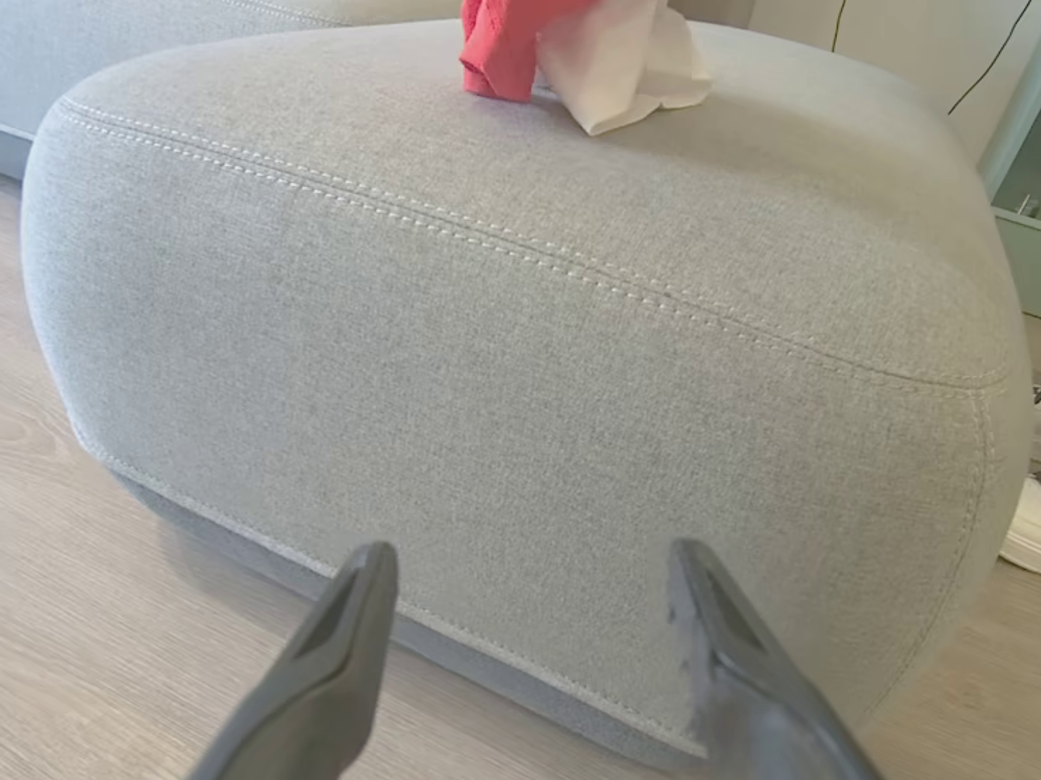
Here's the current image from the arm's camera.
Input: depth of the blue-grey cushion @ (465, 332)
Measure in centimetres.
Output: Looks like 30.2 centimetres.
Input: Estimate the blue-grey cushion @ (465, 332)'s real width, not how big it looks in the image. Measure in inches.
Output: Looks like 13.1 inches.
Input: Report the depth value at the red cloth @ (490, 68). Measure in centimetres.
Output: The camera is 33.1 centimetres from the red cloth @ (490, 68).
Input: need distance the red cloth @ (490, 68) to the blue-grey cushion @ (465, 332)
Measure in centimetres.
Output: About 13.9 centimetres.
